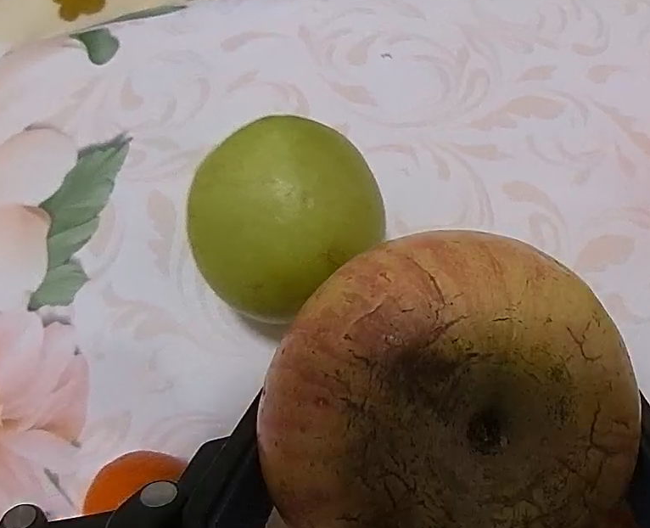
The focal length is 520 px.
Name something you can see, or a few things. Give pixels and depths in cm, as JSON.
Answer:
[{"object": "bigger green apple", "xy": [284, 212], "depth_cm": 11.6}]

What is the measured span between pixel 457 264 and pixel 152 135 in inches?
5.77

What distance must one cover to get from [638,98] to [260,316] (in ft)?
0.56

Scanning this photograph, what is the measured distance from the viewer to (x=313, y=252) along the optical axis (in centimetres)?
11.7

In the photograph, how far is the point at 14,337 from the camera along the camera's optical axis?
160 millimetres

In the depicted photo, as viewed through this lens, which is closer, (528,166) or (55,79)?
(528,166)

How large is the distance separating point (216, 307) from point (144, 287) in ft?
0.09

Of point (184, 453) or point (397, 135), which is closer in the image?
point (184, 453)

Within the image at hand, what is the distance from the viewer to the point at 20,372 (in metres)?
0.15

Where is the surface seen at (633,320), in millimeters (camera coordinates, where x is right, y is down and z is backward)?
(95, 18, -142)

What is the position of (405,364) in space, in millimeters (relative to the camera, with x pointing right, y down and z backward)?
(11, 14, -73)

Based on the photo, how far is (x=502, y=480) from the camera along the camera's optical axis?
70 mm

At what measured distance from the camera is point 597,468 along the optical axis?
0.07 m

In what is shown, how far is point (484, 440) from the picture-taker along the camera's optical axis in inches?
2.80

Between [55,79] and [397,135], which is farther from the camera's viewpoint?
[55,79]

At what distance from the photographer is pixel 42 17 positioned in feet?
1.57

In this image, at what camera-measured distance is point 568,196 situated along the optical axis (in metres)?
0.16

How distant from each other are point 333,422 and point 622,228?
13.3 centimetres
